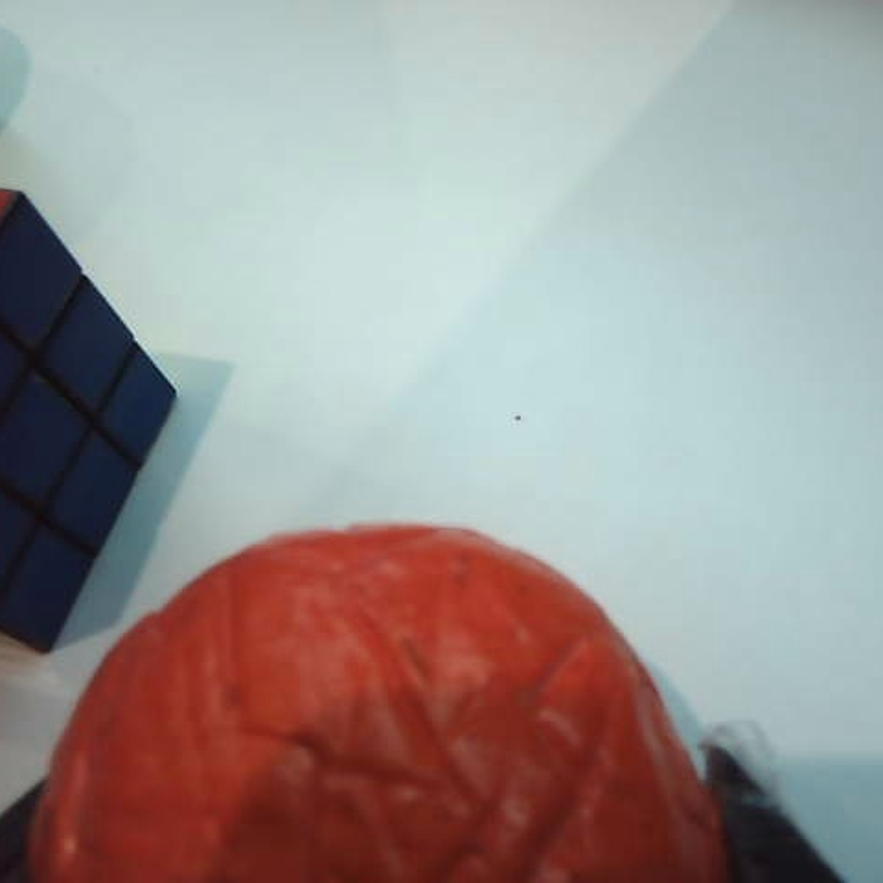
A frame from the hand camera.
What's the forward offset of the cube at pixel 28,403 from the fingertips along the tool axis, in millimeters?
Answer: 54
Can you confirm the cube at pixel 28,403 lies to the right of the end effector? Return a boolean.
Answer: False
In the camera on the hand, the cube at pixel 28,403 is how much up or down from the gripper center line, in millimeters?
Answer: up by 16
